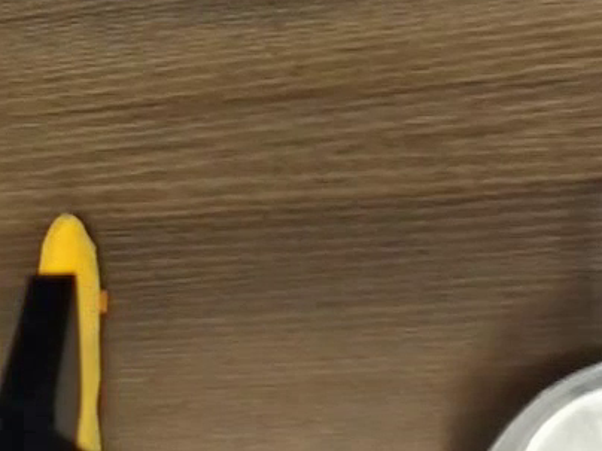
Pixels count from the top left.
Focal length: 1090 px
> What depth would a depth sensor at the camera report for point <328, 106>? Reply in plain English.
It's about 41.7 cm away.
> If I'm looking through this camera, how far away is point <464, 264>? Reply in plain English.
That's 44.6 cm.
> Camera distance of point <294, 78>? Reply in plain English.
It's roughly 41.1 cm from the lens.
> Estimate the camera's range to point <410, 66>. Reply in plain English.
41.2 cm.
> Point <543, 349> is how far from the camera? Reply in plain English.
46.2 cm or so.
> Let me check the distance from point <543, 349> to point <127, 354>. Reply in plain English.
I get 17.1 cm.
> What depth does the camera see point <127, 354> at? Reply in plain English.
About 45.5 cm from the camera.
